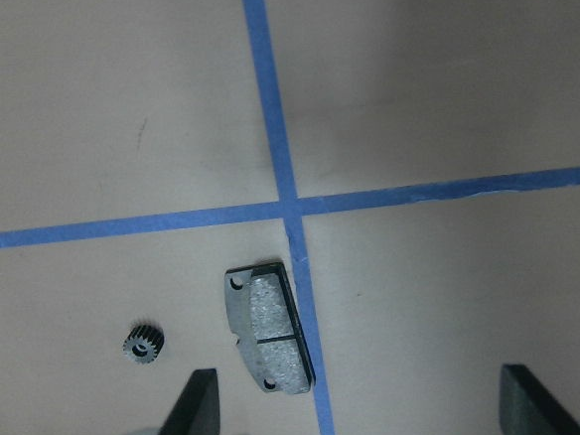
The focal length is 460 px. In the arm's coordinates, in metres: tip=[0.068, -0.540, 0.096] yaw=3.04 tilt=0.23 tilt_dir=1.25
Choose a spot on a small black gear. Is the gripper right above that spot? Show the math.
Small black gear: at (144, 343)
Spot straight below the gripper: (352, 249)
Error right in the image ≈ -0.126 m
Error up in the image ≈ -0.057 m
Image right, in the arm's axes = (cos(yaw), sin(yaw)) = (cos(3.04), sin(3.04)) = (-0.995, 0.101)
Image up, in the arm's axes = (-sin(yaw), cos(yaw)) = (-0.101, -0.995)
Move = error right × image right + error up × image up = -0.126 × (-0.995, 0.101) + (-0.057) × (-0.101, -0.995) = (0.131, 0.044) m
Goal = tip + move = (0.068, -0.540) + (0.131, 0.044) = (0.199, -0.496) m
Distance to move = √(0.131² + 0.044²) = 0.138 m
Lined up (within 0.02 m)? 0.138 ≥ 0.02, so no
